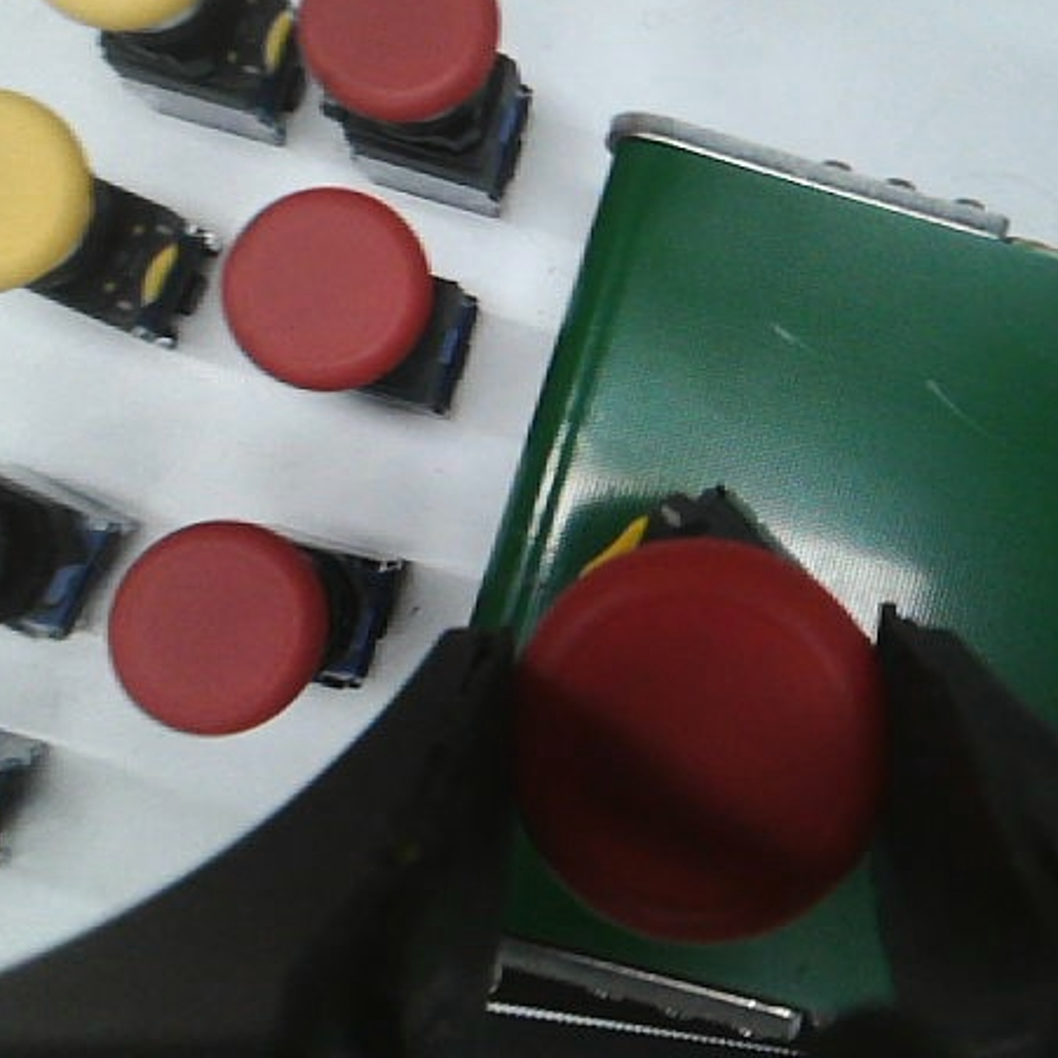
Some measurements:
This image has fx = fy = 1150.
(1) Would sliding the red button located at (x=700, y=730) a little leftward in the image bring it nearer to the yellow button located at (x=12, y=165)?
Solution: yes
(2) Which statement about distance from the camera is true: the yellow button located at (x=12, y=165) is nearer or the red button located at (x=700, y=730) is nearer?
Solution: the red button is nearer
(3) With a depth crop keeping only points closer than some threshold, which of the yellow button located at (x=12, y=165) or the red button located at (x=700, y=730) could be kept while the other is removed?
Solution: the red button
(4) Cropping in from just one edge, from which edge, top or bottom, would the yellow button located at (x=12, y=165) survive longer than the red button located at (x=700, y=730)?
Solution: bottom
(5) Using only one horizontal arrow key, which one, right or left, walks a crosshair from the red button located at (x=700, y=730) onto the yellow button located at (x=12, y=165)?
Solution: left
